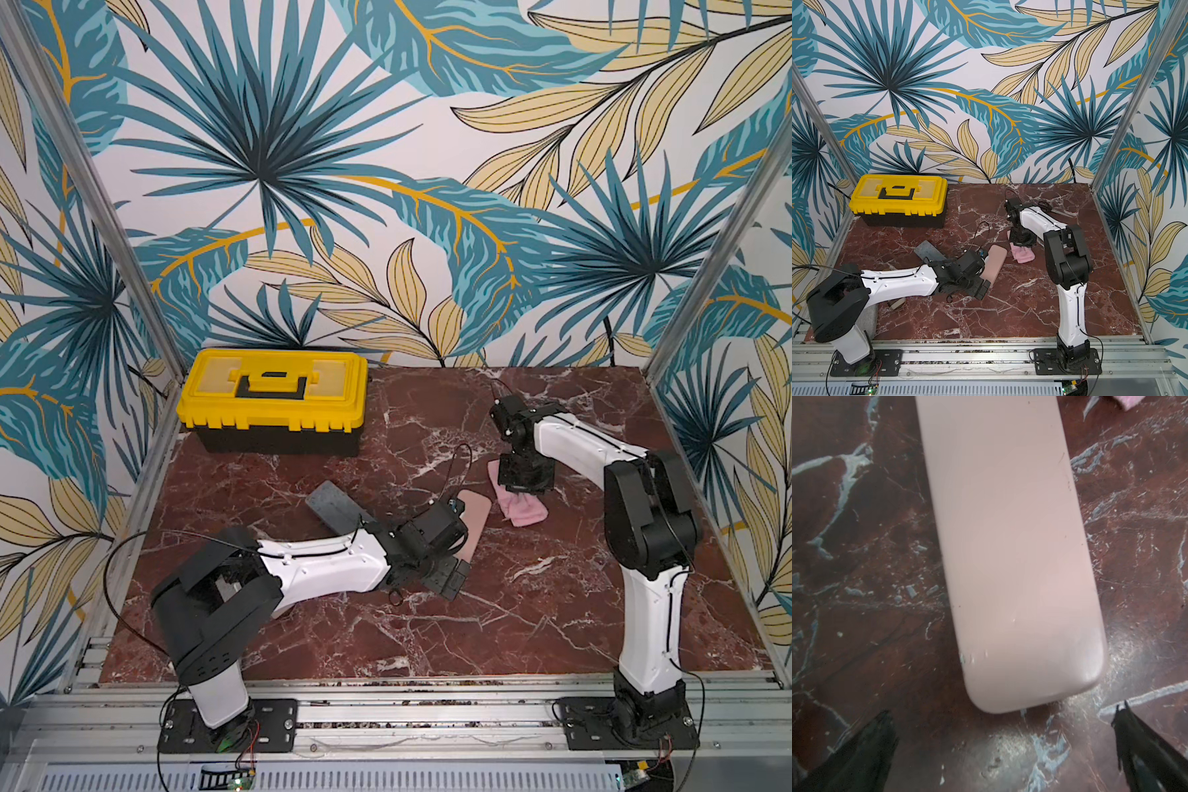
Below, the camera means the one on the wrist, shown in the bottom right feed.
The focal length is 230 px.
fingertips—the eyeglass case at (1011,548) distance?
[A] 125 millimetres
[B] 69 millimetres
B
